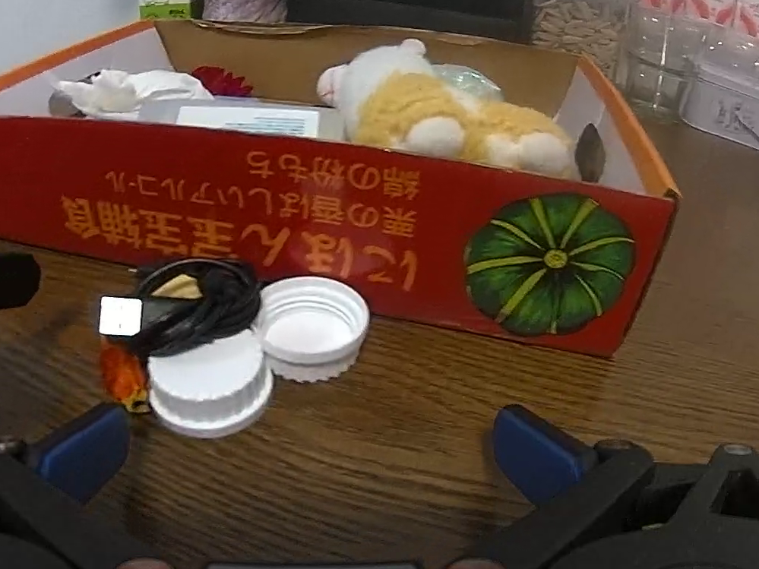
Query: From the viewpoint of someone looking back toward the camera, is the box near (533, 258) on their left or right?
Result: left
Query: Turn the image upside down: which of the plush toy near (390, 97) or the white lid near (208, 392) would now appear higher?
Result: the white lid
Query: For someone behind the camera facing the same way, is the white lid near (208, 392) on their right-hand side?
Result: no
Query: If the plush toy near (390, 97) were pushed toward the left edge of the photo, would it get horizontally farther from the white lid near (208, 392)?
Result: no
